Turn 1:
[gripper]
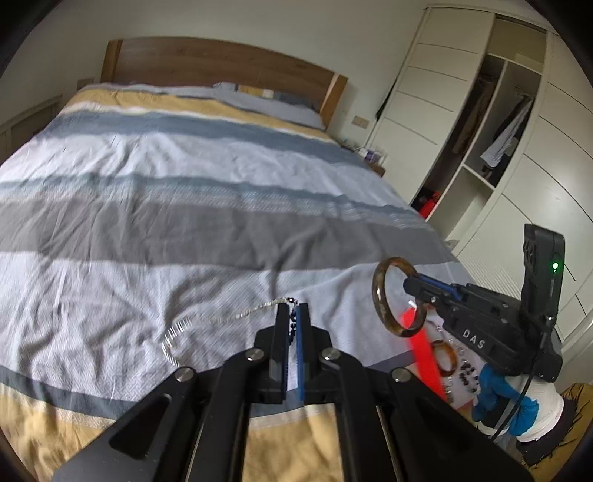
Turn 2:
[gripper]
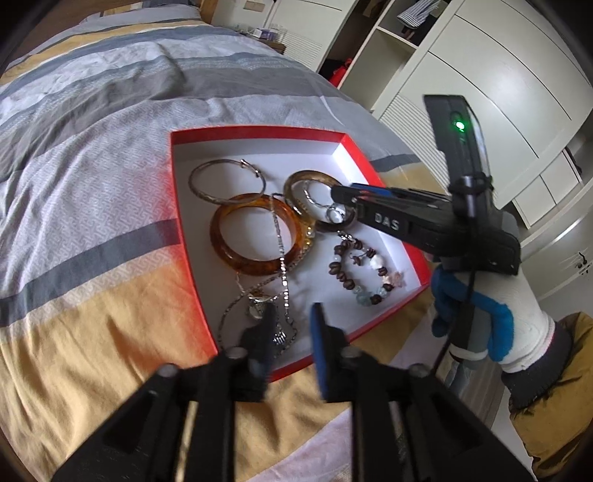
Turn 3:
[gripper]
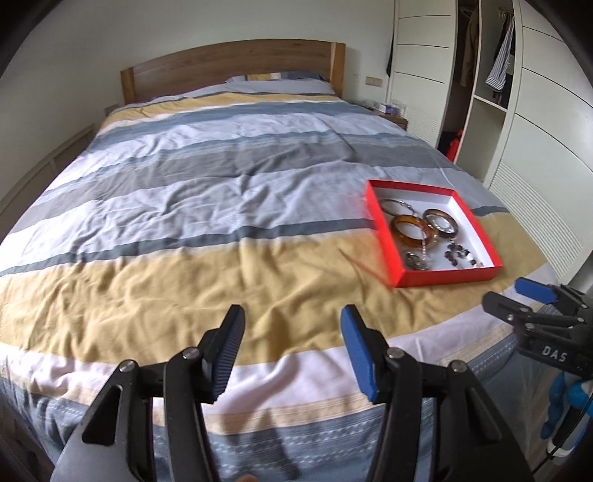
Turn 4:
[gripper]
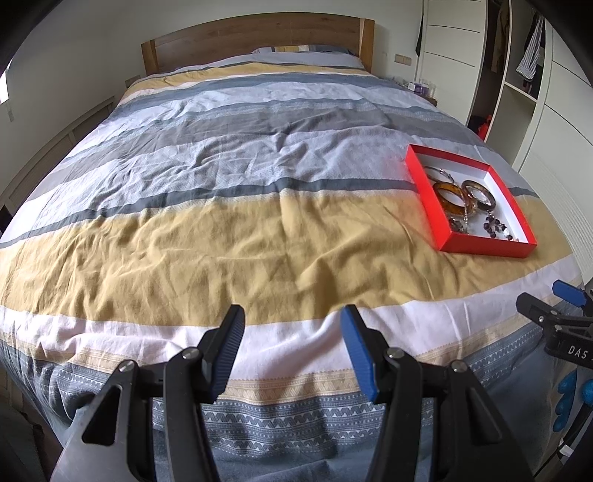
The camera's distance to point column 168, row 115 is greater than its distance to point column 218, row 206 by twelve inches.
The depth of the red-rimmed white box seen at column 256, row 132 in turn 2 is eight inches.
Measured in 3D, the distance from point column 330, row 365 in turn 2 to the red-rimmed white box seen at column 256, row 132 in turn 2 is eight inches.
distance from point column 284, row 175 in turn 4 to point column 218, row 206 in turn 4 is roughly four inches
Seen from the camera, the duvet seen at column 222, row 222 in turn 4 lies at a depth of ten inches.
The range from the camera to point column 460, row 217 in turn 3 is fourteen inches.
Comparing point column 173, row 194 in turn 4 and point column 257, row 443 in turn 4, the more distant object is point column 173, row 194 in turn 4.
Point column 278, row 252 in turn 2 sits seven inches from the camera.
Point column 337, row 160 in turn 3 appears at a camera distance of nineteen inches.
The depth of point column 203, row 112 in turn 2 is nine inches.
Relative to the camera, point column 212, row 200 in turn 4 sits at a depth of eleven inches.
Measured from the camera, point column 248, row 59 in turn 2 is sixteen inches away.
